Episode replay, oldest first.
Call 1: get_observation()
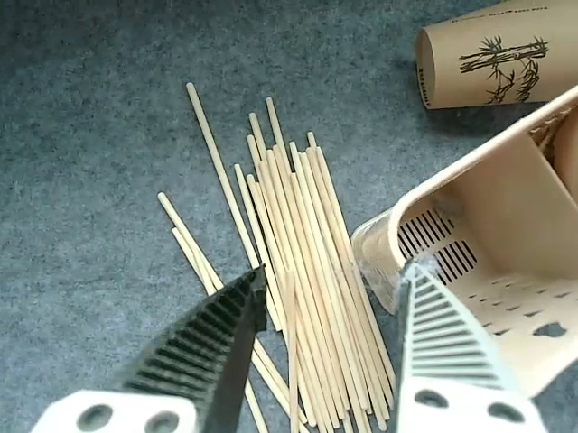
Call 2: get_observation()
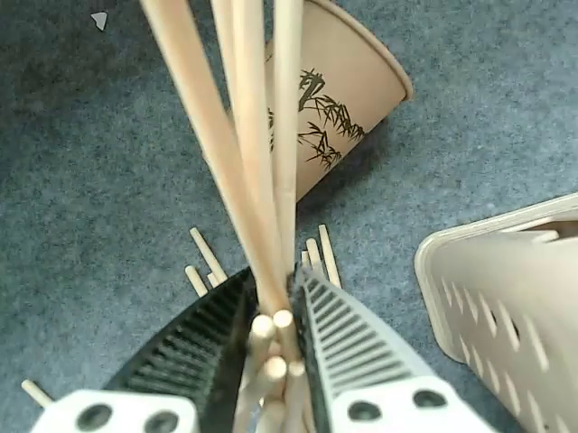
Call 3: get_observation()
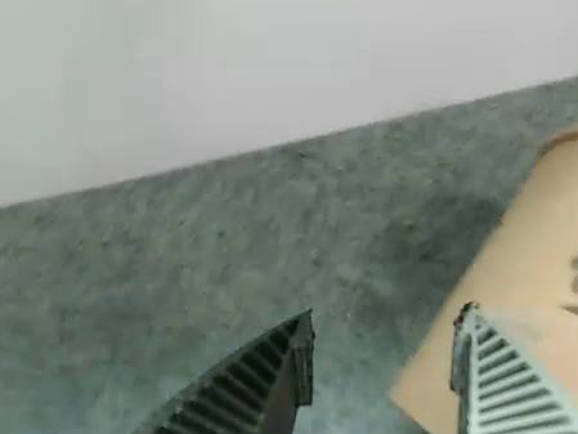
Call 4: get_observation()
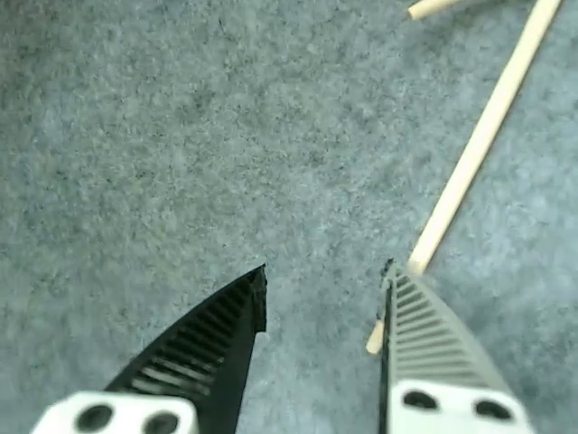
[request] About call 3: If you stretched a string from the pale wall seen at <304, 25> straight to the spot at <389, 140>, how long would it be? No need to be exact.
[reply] The estimated distance from the spot at <389, 140> to the pale wall seen at <304, 25> is 6 cm.
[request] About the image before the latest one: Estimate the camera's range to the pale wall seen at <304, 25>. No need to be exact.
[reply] The scene depth at the pale wall seen at <304, 25> is 22 cm.
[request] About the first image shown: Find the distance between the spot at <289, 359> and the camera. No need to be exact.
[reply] From the lens, the spot at <289, 359> is about 28 cm away.
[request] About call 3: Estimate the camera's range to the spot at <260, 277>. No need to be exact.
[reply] Seen from the camera, the spot at <260, 277> lies at a depth of 23 cm.
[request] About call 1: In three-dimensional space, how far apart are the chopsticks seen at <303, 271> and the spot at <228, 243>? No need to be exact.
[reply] As the crow flies, the chopsticks seen at <303, 271> to the spot at <228, 243> is 6 cm.
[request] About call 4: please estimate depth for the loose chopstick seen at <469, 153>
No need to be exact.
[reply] As far as I can tell, the loose chopstick seen at <469, 153> is 12 cm from the camera.
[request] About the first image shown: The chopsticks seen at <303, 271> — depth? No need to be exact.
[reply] The chopsticks seen at <303, 271> lie at roughly 28 cm from the camera.
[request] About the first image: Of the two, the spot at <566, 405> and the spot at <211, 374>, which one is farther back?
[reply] Looking at the spot at <566, 405> and the spot at <211, 374>, the one further back is the spot at <566, 405>.
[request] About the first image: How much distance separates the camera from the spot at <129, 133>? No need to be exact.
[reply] From where the picture was taken, the spot at <129, 133> is about 31 cm away.
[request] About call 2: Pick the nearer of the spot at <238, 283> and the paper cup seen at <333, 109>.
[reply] Of the spot at <238, 283> and the paper cup seen at <333, 109>, the one in front from the camera's view is the spot at <238, 283>.
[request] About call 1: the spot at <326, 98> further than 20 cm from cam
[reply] Yes
